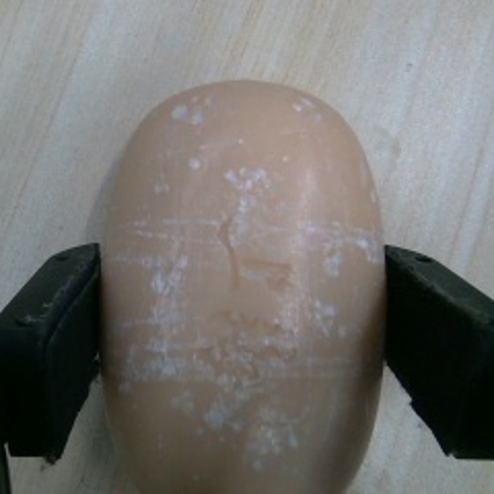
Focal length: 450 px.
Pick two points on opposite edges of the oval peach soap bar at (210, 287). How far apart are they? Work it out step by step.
Real size ~ 5.1 cm
Endpoints: (103, 287), (383, 287)
Apparent size = 383 - 103 = 280 px
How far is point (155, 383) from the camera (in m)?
0.072
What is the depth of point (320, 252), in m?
0.074
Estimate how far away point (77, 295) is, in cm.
7.7
